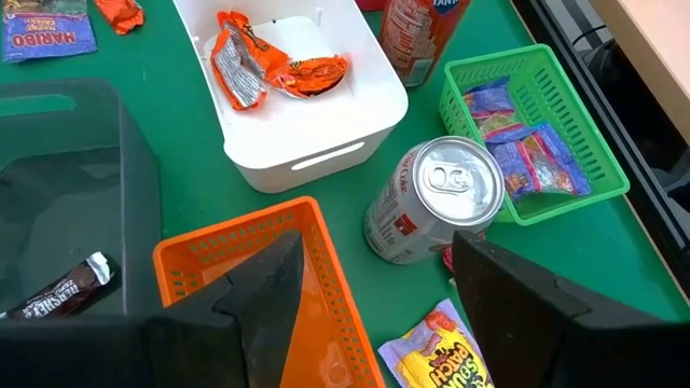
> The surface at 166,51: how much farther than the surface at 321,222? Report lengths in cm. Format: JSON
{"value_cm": 9.7}
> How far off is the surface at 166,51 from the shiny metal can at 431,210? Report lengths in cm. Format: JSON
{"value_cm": 30.8}
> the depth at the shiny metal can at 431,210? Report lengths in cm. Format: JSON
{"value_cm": 18.7}
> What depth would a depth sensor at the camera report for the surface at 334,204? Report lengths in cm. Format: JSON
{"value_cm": 31.2}
